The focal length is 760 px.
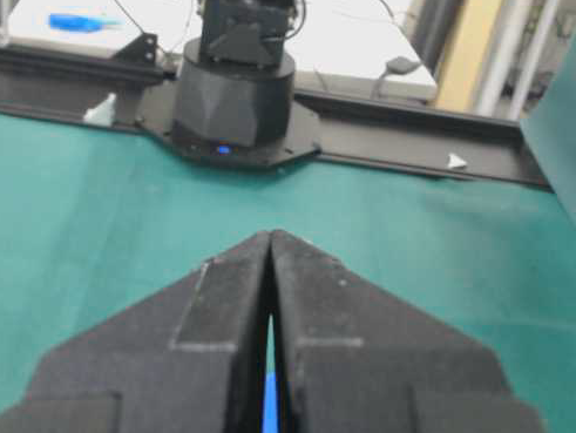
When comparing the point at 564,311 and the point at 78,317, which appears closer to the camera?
the point at 78,317

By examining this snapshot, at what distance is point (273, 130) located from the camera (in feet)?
2.445

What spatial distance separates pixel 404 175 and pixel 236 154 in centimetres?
18.1

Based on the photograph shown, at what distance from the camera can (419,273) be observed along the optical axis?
0.643 metres

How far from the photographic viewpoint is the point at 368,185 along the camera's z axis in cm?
75.7

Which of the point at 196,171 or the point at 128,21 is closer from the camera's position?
the point at 196,171

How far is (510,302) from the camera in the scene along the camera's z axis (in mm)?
631

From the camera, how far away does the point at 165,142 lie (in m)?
0.731

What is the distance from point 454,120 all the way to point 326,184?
0.784 ft

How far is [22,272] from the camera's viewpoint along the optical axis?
0.555 metres

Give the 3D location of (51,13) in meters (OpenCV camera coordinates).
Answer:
(-0.333, -0.286, 1.068)

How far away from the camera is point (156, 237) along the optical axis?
0.625 metres

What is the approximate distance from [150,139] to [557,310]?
1.350 feet

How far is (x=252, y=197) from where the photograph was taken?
702 mm

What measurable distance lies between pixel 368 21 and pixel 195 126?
0.661 meters

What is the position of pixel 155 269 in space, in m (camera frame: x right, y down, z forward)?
(-0.103, 0.041, 0.590)

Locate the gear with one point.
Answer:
[270,430]

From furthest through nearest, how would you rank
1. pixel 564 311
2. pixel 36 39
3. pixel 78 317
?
pixel 36 39 > pixel 564 311 > pixel 78 317
